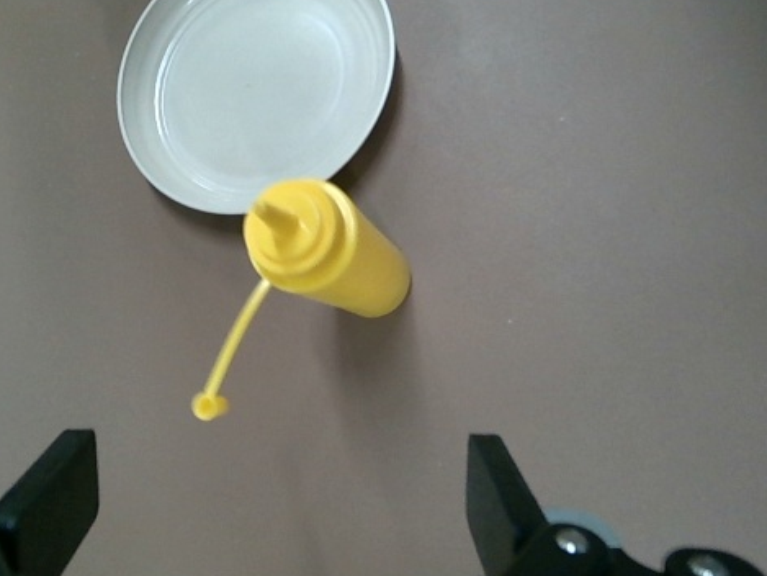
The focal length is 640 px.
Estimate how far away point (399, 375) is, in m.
0.368
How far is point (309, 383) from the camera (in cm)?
38.3
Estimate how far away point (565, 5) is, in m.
0.389
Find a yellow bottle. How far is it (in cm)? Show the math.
Position in the image: (313, 246)
Edge pixels: (289, 290), (364, 215)
Apparent size = √((364 − 289)² + (290 − 215)²) = 106 px
Real size ≈ 4.3 cm
Distance = focal length × real size / apparent size = 640 × 4.3 / 106 = 26.0 cm
